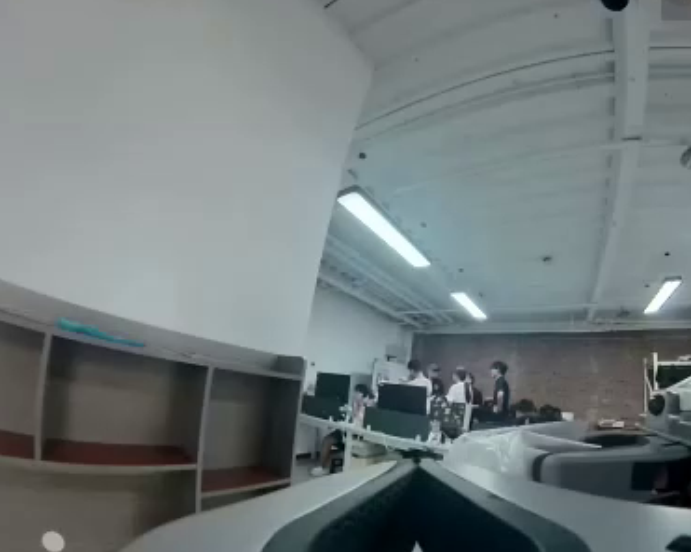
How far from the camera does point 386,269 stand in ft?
13.33

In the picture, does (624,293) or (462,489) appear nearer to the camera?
(462,489)

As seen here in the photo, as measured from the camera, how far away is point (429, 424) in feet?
7.63

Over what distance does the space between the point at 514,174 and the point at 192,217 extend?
2.21 metres

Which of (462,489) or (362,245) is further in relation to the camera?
(362,245)

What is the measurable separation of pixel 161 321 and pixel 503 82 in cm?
195.1

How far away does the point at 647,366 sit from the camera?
2.78 m

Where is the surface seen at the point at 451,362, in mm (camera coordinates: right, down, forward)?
(1902, 1573, 4675)

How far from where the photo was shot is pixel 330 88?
1206mm

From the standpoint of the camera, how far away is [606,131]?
1288 mm

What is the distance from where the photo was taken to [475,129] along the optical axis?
171.2 centimetres

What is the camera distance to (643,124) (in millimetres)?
947

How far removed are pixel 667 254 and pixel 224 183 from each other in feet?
13.42

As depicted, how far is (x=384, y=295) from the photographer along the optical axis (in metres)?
4.59

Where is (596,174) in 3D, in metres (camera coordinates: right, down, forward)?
(1.883, -0.883, 1.613)

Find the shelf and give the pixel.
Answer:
(60, 418)

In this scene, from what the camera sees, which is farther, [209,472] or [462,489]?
[209,472]

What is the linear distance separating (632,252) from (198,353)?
3872 millimetres
